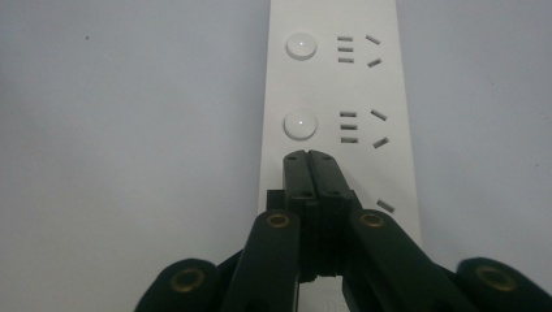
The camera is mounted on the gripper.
Q1. If the round button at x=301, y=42 is your reference, is the power strip up or down in this image? Format: JSON
A1. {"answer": "down"}

Q2. Is the round button more than 4 cm in width? Format: JSON
A2. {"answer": false}

